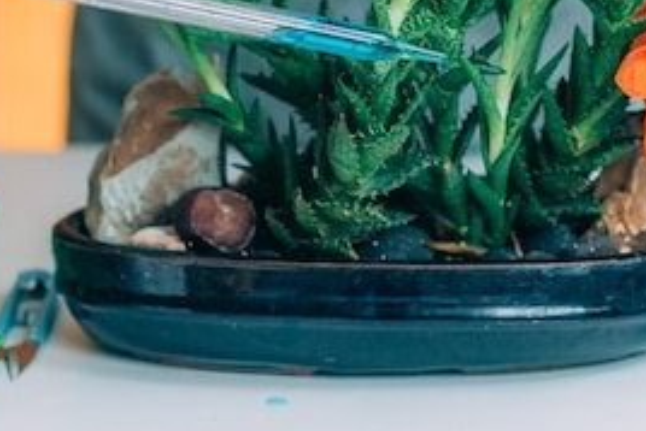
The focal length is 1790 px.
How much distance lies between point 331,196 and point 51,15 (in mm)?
2221

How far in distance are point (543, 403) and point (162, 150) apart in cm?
23

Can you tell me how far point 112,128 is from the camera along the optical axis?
1429mm

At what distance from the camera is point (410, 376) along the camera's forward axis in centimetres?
92

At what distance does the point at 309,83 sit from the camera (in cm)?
92

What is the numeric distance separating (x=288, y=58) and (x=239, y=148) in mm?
60

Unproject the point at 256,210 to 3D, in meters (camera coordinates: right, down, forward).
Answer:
(-0.03, 0.00, 0.93)

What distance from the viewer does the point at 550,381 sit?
3.00ft

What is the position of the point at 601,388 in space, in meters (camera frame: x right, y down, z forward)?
(0.14, 0.09, 0.90)

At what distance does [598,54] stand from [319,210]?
16cm

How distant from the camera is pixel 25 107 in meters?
3.04

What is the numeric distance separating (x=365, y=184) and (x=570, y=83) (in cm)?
13

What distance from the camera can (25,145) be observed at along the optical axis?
10.0 feet

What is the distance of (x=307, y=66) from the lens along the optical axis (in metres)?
0.91

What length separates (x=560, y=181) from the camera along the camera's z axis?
0.92 m

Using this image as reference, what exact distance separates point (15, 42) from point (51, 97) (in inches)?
4.4

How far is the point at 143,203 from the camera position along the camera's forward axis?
3.07ft

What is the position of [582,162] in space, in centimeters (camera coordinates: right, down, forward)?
(13, -3, 92)
